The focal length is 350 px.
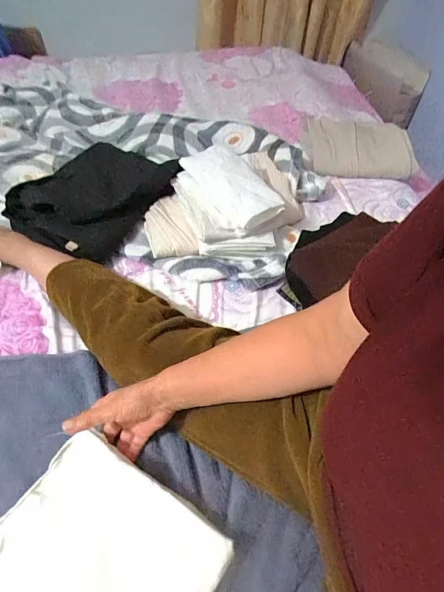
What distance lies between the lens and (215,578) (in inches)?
14.87

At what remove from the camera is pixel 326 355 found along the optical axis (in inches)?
14.46

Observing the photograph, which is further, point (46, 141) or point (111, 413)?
point (46, 141)

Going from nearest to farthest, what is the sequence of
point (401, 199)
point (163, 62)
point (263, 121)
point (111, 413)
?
point (111, 413)
point (401, 199)
point (263, 121)
point (163, 62)

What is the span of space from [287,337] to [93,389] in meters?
0.314

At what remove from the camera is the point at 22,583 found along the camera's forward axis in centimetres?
37.5

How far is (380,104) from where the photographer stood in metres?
1.505

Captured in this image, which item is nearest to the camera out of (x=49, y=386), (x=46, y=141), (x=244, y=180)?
(x=49, y=386)

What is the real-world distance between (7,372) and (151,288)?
10.47 inches

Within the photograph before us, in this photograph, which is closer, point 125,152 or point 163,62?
point 125,152

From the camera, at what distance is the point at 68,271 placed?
0.592m

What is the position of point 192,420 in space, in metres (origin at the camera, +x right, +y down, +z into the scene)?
(-0.041, 0.171, 0.481)

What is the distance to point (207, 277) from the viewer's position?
0.650m

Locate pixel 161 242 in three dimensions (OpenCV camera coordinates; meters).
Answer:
(-0.116, -0.103, 0.670)

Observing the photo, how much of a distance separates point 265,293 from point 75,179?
1.415ft

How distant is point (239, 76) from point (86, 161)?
0.727m

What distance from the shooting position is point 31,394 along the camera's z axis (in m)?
0.528

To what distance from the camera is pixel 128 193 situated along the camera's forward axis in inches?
27.30

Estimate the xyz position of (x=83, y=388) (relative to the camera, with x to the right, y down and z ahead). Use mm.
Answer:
(-208, 139, 528)

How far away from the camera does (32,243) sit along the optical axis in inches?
25.44

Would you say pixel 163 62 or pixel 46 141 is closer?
pixel 46 141

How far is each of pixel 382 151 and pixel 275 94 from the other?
44.0 cm

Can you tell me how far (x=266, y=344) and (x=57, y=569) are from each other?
0.336 m
